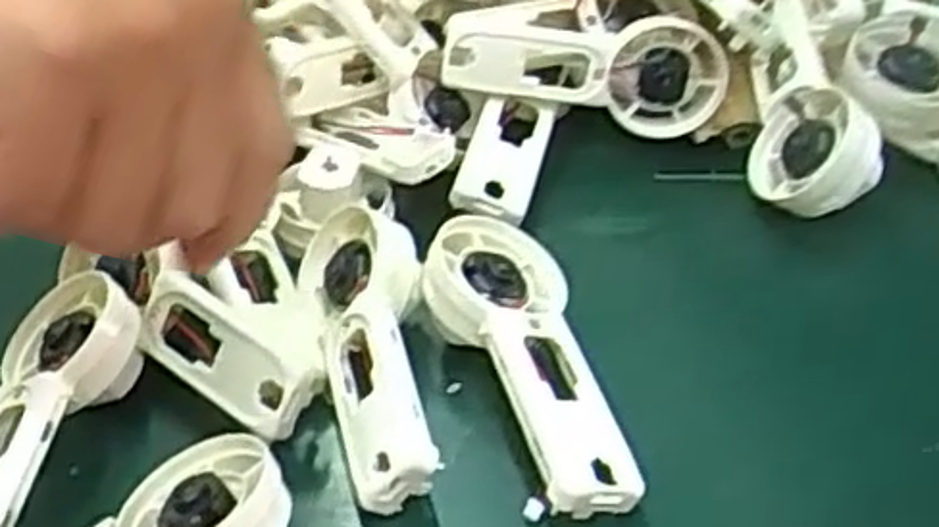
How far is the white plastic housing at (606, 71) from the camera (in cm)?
41.1
